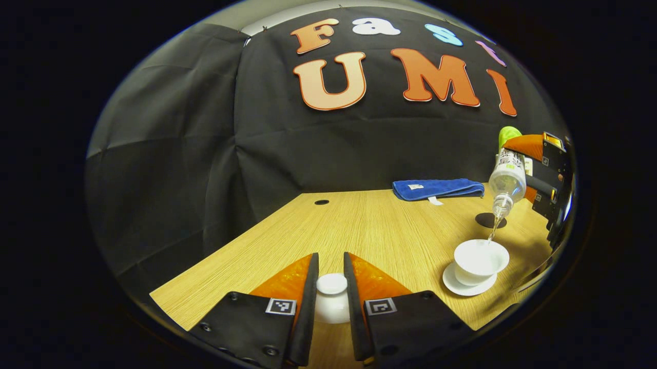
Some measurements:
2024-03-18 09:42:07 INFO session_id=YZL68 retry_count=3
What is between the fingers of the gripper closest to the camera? A small, rounded white object is between its fingers.
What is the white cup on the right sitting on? The white cup is sitting on a white saucer.
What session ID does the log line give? YZL68
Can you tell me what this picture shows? A fisheye view shows two grippers at a wooden table, one with a clear bottle tipped over a white cup, with a blue towel behind and colourful letters reading "Fast UMI" on a black backdrop.
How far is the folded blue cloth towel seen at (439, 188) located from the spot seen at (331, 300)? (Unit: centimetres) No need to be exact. 55 centimeters
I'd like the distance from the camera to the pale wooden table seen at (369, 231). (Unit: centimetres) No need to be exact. 36 centimeters
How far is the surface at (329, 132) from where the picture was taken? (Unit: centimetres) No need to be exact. 61 centimeters
